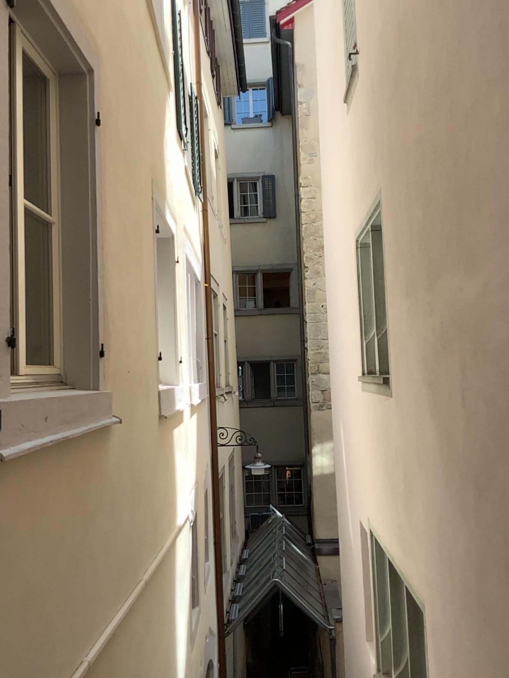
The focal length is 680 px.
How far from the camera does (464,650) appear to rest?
2972 millimetres

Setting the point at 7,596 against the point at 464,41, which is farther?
the point at 464,41

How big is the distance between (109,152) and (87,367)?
1.16 meters

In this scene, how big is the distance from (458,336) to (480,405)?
1.28 ft

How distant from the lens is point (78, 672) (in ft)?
8.86

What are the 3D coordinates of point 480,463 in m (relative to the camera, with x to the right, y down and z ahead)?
(0.90, 0.49, 2.69)

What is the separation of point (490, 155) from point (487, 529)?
1.41m

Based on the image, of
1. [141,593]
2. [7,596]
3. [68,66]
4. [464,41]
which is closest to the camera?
[7,596]

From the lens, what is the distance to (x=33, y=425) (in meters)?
2.24

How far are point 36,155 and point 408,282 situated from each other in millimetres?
2155

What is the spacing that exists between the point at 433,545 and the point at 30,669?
2.11m

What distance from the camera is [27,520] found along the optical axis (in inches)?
86.9

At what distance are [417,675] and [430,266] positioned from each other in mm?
2410

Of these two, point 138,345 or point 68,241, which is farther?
point 138,345

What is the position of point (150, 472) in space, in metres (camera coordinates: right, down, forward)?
(-0.61, 0.79, 3.99)

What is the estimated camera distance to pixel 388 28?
4047 mm

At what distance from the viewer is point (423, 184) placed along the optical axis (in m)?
3.37

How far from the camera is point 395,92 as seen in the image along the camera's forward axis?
12.9ft

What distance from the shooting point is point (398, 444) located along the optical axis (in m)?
4.49

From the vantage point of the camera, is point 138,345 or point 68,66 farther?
point 138,345

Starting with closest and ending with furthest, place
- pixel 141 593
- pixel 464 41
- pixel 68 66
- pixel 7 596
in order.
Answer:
pixel 7 596
pixel 464 41
pixel 68 66
pixel 141 593

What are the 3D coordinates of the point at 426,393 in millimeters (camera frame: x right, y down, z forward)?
(912, 288, 3584)

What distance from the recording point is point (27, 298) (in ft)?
8.88
